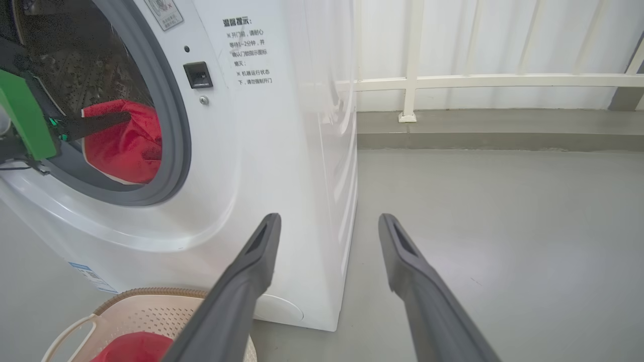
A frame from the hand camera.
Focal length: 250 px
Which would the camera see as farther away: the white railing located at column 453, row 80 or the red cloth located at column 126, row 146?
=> the white railing
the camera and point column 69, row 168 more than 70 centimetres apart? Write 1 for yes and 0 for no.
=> 0
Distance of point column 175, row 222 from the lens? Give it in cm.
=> about 37.1 centimetres
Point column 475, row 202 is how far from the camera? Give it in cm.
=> about 74.7 centimetres
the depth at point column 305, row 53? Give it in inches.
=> about 8.1 inches
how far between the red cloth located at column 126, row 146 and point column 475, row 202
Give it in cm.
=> about 85.4 centimetres
